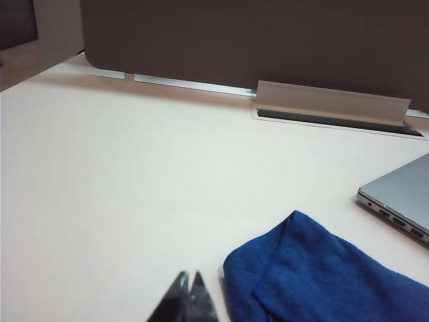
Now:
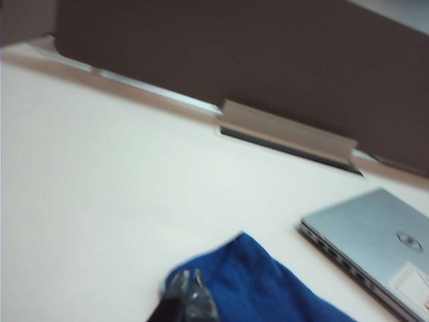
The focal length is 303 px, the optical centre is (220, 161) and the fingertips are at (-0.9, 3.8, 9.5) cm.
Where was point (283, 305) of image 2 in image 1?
[351, 281]
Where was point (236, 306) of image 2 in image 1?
[300, 286]
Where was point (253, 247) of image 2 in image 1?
[309, 224]
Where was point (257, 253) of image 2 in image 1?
[315, 231]
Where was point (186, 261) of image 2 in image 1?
[240, 246]
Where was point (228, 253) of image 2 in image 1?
[283, 234]
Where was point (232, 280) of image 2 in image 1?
[292, 260]
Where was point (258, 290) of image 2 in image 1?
[321, 267]
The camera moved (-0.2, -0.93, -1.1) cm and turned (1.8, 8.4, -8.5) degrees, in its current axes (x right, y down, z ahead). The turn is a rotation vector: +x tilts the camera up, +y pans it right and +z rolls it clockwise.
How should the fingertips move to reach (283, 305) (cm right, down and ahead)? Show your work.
Match in image 1: (351, 281)
Lens distortion: small
Corrected for the turn = (351, 281) rotated by (-1.8, -8.4, 8.5) degrees = (284, 301)
Parallax in y = 301 − 305 = -4 px, too small to triangulate
Depth ≈ 30.2 cm
Right of the camera ≈ 6.3 cm
Down from the camera ≈ 14.2 cm
Offset = (right, down, depth) − fingertips = (6.3, 14.2, 30.2) − (-0.9, 3.8, 9.5) = (7.2, 10.4, 20.7) cm
Between the fingers? no
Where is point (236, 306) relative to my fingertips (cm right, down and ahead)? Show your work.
Match in image 1: (300, 286)
Lens distortion: small
Corrected for the turn = (300, 286) rotated by (-1.8, -8.4, 8.5) degrees = (235, 301)
Parallax in y = 301 − 306 = -5 px, too small to triangulate
Depth ≈ 28.4 cm
Right of the camera ≈ 1.5 cm
Down from the camera ≈ 13.4 cm
Offset = (right, down, depth) − fingertips = (1.5, 13.4, 28.4) − (-0.9, 3.8, 9.5) = (2.4, 9.6, 18.9) cm
Between the fingers? no
